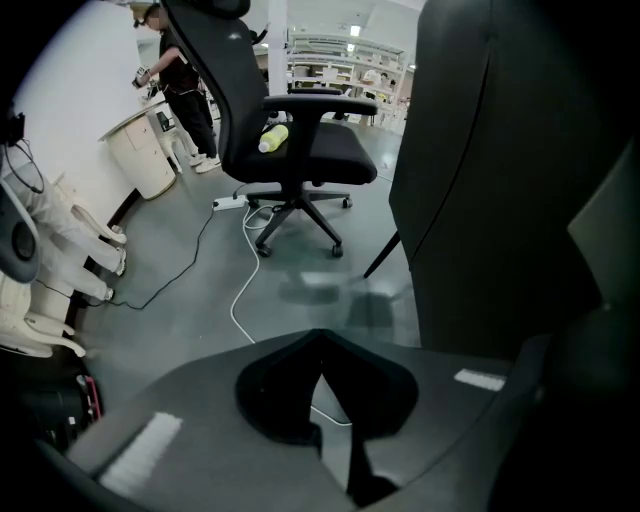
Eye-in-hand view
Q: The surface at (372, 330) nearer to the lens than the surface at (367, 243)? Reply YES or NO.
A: YES.
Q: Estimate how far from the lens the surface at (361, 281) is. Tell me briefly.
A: 71.3cm or so.
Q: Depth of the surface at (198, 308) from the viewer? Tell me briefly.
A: I'd estimate 56.7cm.
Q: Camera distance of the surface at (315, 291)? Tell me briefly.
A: Around 66.6cm.
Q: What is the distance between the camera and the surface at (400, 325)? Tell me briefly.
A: It's 61.6cm away.
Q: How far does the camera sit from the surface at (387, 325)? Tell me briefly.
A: Close to 61.4cm.
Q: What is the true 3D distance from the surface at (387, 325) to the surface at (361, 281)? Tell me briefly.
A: Around 23.9cm, point to point.
